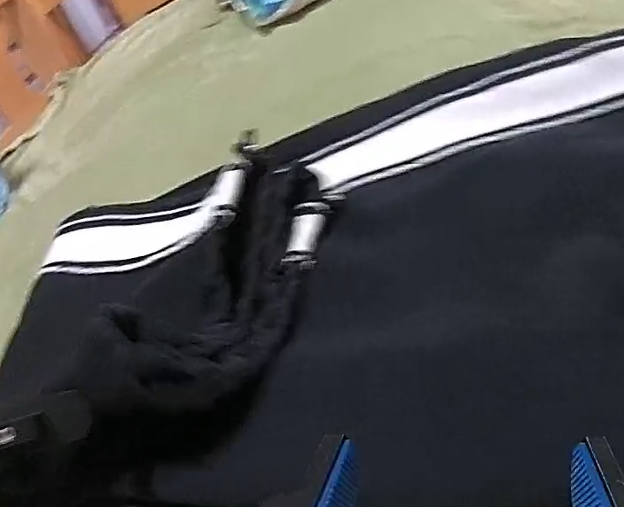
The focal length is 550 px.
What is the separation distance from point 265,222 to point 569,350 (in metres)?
0.166

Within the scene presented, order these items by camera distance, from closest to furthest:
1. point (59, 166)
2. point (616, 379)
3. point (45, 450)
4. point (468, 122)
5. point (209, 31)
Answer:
point (616, 379) < point (45, 450) < point (468, 122) < point (59, 166) < point (209, 31)

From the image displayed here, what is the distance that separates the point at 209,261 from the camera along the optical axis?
0.280 m

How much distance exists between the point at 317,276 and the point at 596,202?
136mm

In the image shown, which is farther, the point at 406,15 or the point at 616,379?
the point at 406,15

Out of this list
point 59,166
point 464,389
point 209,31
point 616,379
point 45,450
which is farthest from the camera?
point 209,31

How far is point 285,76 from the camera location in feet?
1.817

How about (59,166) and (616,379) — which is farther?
(59,166)

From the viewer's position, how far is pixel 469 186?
26.4cm

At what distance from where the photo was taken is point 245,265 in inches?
10.92

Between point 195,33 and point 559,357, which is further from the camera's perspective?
point 195,33

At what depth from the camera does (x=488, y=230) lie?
240 millimetres

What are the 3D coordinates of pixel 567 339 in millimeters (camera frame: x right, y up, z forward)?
(93, -31, 182)

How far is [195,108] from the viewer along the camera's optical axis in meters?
0.612

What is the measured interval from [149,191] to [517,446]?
0.424m

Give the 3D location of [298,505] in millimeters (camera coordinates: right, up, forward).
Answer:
(-4, -44, 89)

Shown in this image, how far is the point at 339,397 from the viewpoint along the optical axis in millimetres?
214

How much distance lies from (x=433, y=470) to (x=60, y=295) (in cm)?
29.0

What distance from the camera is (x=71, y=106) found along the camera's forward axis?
3.453 feet

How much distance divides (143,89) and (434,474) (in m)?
0.781

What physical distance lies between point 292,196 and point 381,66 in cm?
23.5

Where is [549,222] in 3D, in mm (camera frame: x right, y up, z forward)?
(104, 15, 224)

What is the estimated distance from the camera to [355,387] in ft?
0.701
